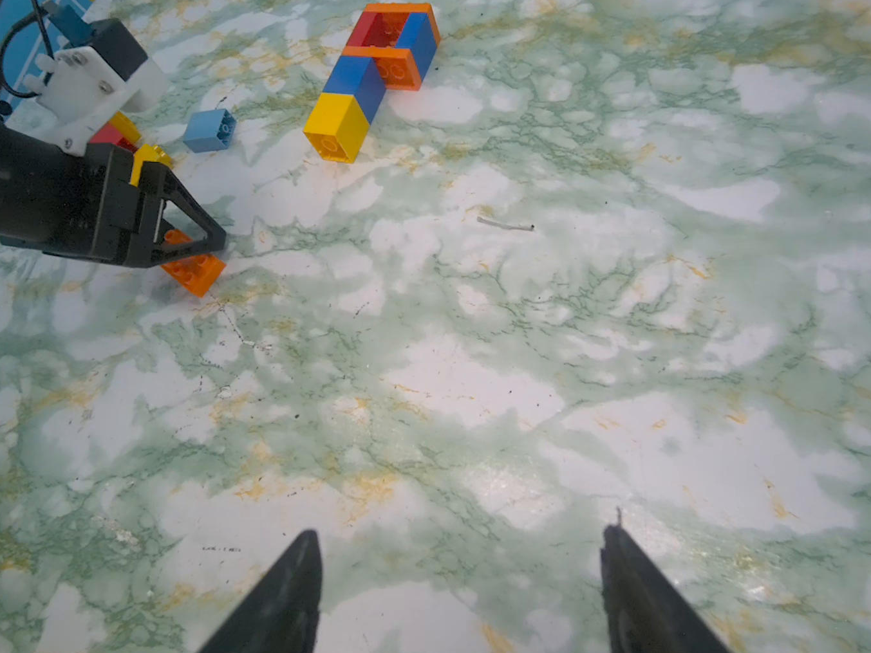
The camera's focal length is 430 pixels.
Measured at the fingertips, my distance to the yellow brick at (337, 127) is 31.6 cm.
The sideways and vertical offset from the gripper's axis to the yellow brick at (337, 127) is 9.5 cm left and 5.6 cm up.
